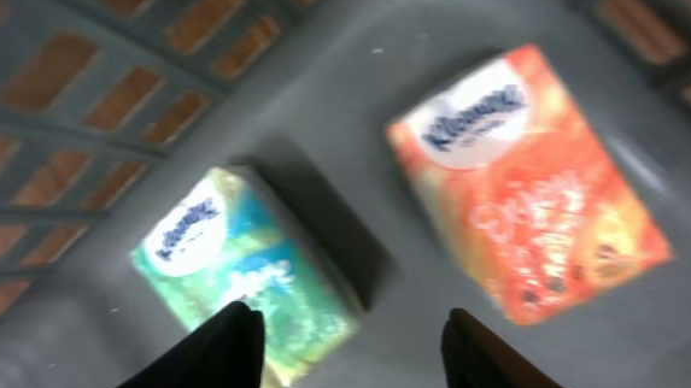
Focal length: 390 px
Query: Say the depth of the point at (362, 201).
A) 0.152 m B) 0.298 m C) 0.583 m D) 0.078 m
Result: A)
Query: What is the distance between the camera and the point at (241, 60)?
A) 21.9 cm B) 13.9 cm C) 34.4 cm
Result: B)
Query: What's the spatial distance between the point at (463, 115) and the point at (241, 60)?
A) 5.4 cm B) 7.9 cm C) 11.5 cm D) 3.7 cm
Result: B)
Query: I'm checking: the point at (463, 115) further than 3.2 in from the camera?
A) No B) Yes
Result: B)
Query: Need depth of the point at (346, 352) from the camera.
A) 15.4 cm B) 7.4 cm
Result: A)
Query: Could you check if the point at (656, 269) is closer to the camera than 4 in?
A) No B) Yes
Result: A)
